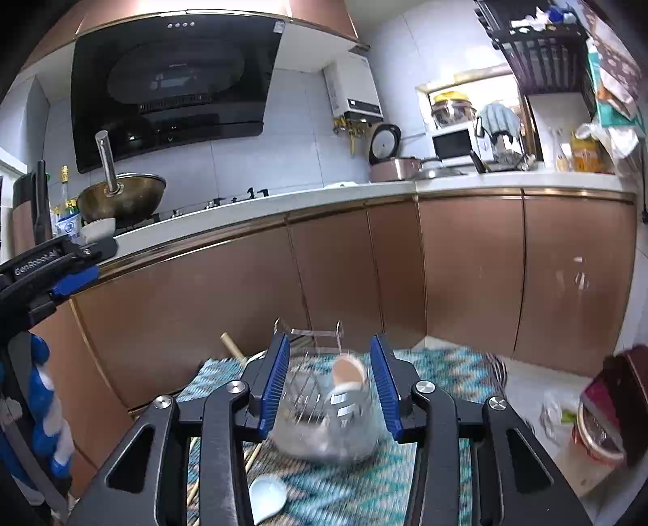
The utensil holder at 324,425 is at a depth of 22.2 centimetres.
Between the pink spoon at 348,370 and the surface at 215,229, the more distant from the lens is the surface at 215,229.
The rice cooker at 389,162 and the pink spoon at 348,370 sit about 134.8 centimetres from each other.
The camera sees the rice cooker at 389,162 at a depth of 130.8 centimetres.
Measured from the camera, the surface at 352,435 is 22.6 centimetres away.
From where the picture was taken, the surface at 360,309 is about 82.5 centimetres away.
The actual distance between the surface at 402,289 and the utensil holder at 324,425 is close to 80.0 centimetres.
